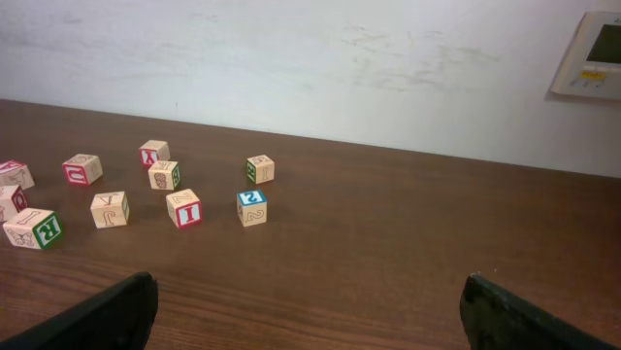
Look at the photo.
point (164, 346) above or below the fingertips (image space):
below
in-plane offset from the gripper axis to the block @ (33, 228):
left: 27.5 cm, down: 10.7 cm
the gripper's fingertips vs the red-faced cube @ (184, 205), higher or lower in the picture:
lower
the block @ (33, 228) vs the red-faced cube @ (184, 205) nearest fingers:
the red-faced cube
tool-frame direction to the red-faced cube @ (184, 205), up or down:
down
